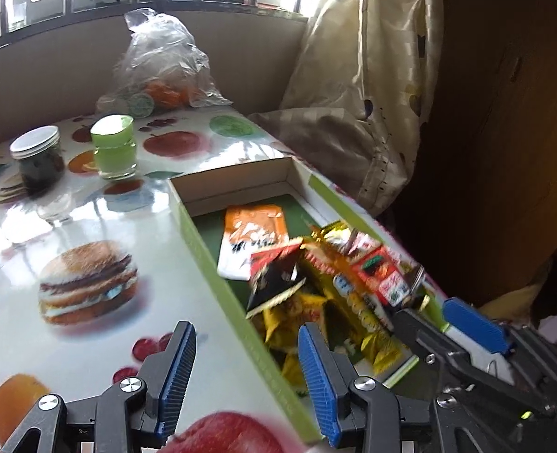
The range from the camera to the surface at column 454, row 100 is 0.646 m.
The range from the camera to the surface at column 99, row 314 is 0.176 m.
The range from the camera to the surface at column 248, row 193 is 0.310 m.
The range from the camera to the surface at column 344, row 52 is 0.641 m.
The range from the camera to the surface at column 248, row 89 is 0.674 m.
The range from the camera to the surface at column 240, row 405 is 0.156 m.
